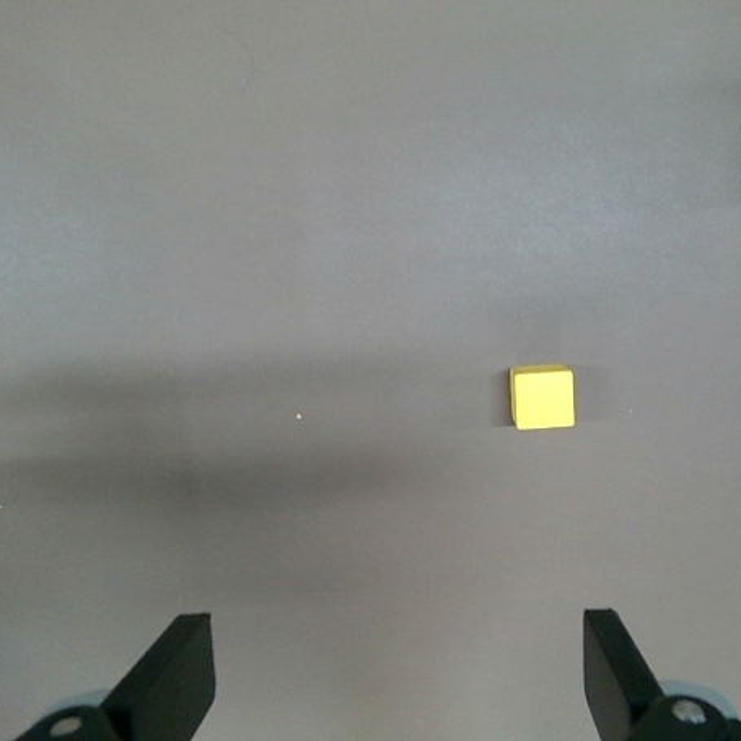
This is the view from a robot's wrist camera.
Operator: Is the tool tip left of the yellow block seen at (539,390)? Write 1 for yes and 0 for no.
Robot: 1
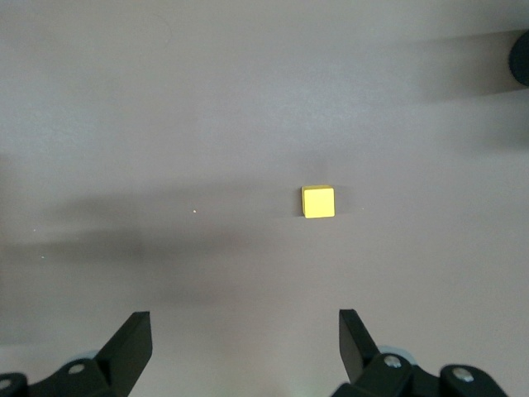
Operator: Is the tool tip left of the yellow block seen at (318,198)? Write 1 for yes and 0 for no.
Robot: 1
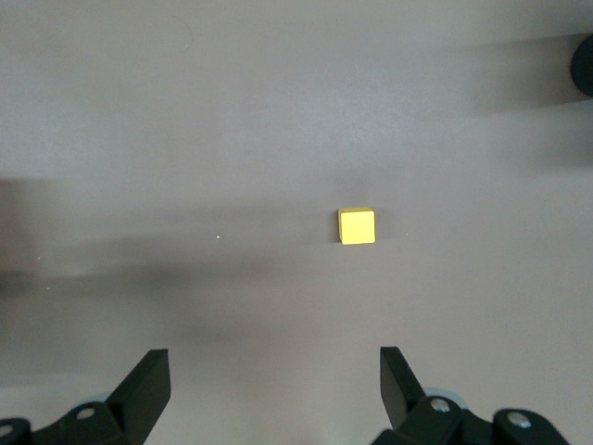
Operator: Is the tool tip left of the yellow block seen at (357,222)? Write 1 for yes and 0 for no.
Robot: 1
